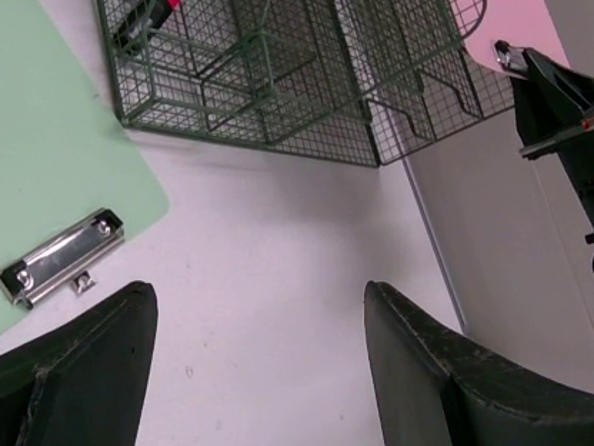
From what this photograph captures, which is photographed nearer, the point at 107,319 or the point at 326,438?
the point at 107,319

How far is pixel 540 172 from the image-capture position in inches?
29.98

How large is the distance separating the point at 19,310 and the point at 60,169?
105 mm

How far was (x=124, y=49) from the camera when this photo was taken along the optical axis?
0.453 metres

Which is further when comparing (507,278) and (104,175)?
(507,278)

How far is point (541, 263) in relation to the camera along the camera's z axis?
0.772 m

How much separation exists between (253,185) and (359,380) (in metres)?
0.223

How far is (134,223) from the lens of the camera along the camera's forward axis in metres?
0.415

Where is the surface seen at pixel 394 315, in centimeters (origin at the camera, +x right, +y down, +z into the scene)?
(2.0, 1.9, 11.4)

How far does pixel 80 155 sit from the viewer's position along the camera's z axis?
39.8cm

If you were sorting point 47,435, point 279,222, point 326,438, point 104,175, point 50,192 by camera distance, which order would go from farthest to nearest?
point 279,222 → point 326,438 → point 104,175 → point 50,192 → point 47,435

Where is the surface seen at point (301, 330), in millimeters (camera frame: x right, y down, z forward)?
(4, 100, 520)

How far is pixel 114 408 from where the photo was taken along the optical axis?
10.9 cm

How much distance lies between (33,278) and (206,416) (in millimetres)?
160

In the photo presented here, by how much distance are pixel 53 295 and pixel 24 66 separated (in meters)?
0.164

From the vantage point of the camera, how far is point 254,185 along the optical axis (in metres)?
0.538

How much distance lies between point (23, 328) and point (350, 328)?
336 mm

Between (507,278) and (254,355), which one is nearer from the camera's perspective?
(254,355)

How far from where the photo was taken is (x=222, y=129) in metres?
0.523

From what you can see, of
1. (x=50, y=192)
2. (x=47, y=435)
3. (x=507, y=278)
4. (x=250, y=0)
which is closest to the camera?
(x=47, y=435)

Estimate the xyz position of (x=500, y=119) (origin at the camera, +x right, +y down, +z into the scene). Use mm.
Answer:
(283, -144, 786)

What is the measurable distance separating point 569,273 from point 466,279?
0.467ft

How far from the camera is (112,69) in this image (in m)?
0.443
